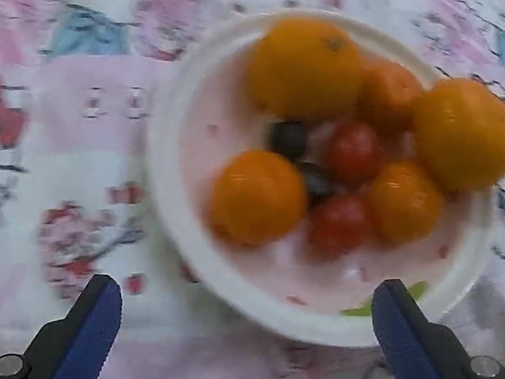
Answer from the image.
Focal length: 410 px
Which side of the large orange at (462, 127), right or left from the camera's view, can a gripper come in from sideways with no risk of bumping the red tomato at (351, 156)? right
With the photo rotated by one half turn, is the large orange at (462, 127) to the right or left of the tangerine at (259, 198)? left
